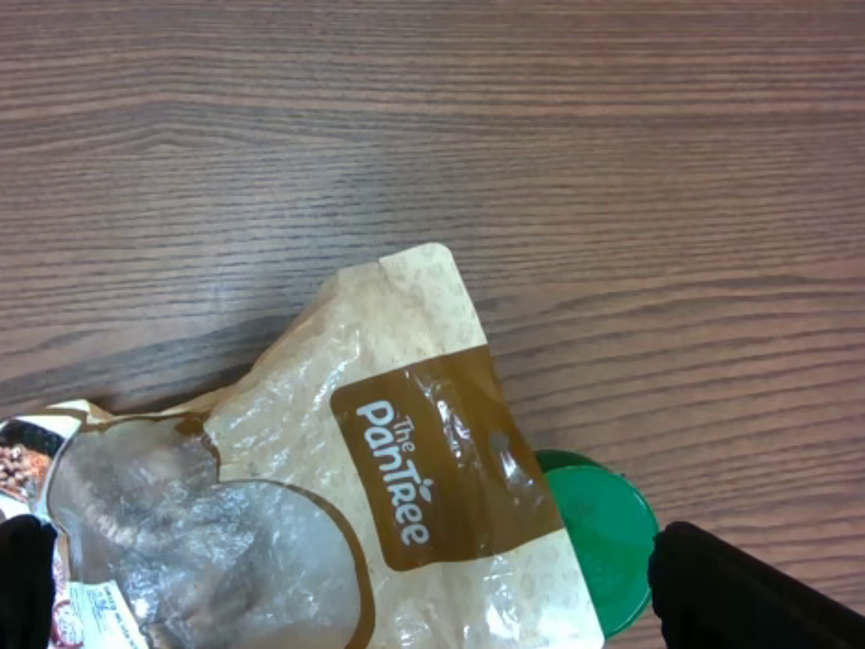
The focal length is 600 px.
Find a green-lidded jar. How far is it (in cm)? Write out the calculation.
Pixel: (607, 514)
Opposite edges: (584, 457), (642, 609)
Span in the image = sqrt((642 - 584)**2 + (609 - 457)**2) = 163 px
Real span ~ 5.8 cm
Distance = focal length * real span / span in the image = 600 * 5.8 / 163 = 21.3 cm
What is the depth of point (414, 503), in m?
0.210
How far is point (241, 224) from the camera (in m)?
0.274
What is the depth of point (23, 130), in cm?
26.2
